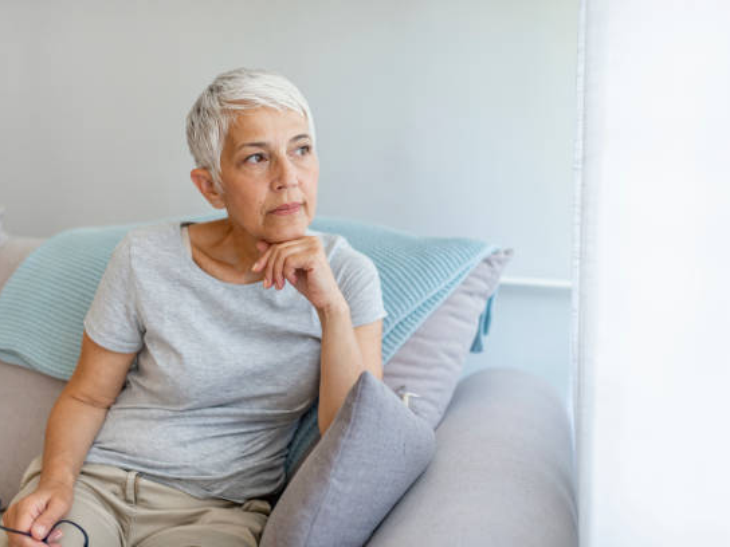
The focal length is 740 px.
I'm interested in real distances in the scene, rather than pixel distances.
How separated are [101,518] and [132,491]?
0.06 meters

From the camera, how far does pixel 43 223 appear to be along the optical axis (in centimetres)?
219

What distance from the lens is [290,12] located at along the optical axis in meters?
1.86

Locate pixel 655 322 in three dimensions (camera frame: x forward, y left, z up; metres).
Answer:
(0.74, -0.29, -0.05)

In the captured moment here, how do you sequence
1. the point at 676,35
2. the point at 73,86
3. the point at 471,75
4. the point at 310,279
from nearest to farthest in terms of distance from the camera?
the point at 676,35 → the point at 310,279 → the point at 471,75 → the point at 73,86

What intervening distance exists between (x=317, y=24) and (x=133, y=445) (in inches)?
44.1

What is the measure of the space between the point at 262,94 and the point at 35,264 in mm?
724

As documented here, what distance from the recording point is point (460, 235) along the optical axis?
1.79m

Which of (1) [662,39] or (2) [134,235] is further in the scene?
(2) [134,235]

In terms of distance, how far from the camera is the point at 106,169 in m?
2.10

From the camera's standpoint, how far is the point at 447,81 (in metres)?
1.74

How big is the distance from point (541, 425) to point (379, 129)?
85 cm

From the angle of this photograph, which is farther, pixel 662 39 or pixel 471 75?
pixel 471 75

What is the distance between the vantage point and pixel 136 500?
4.00ft

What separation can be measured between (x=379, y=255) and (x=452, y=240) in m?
0.16

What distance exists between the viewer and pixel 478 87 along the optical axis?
67.4 inches

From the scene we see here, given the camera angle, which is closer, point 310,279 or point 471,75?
point 310,279

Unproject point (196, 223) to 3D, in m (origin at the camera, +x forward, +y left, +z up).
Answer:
(1.35, 0.31, 0.09)

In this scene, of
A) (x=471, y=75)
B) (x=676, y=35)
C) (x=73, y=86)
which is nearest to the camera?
(x=676, y=35)

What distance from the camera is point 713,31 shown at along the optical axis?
67cm

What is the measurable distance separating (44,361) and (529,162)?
1.12 m

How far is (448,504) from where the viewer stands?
3.29 ft

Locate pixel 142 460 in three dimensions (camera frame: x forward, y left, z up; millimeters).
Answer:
(1237, 372, -313)
